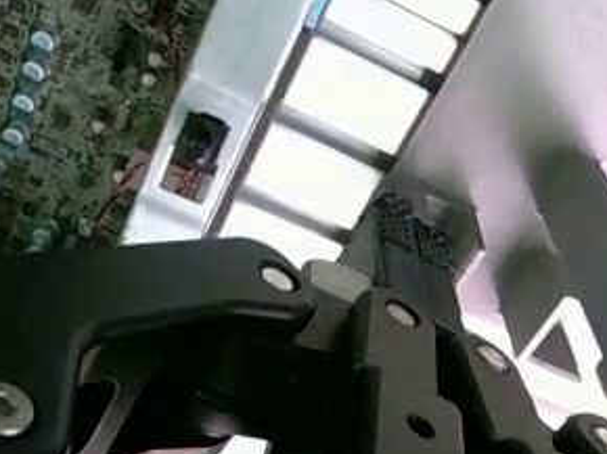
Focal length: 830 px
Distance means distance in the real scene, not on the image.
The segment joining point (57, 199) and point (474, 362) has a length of 10.4 inches.
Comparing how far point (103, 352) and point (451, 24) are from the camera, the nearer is point (103, 352).
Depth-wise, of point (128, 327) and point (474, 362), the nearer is point (128, 327).
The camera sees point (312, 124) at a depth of 13.9 inches.
